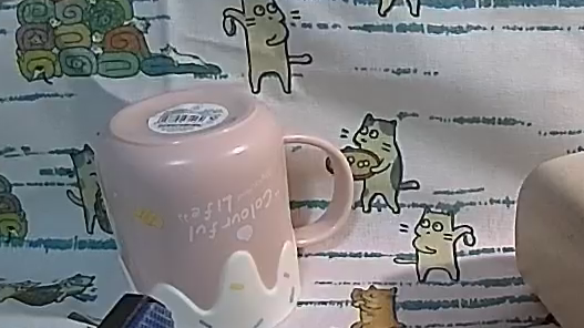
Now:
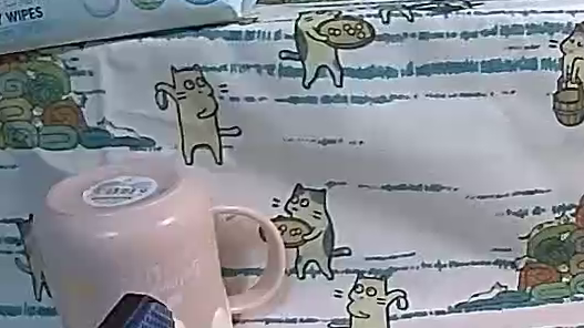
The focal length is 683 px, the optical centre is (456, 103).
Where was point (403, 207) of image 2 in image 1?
[474, 141]
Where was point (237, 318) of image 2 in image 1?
[302, 252]
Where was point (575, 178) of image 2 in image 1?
out of view
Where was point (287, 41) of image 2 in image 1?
out of view
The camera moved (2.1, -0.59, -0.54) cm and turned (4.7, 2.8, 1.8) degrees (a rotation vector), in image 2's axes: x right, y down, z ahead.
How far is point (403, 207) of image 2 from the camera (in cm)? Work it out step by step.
Match in image 1: (474, 141)
Lens distortion: small
Corrected for the turn = (474, 141) rotated by (-4.7, -2.8, -1.8) degrees = (443, 198)
Shift in x = 443 - 403 = 40 px
Pixels from centre = 443 - 456 = -13 px
Depth = (focal length * move right - pixels from centre * move ahead) / shift = (683 * 2.1 - (-13) * (-0.54)) / 40 = (1434.3 - 7.02) / 40 = 1427.28 / 40 = 35.7 cm
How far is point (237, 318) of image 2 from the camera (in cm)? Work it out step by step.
Match in image 1: (302, 252)
Lens distortion: too large to triangulate
Depth by eye ~ 32.7 cm
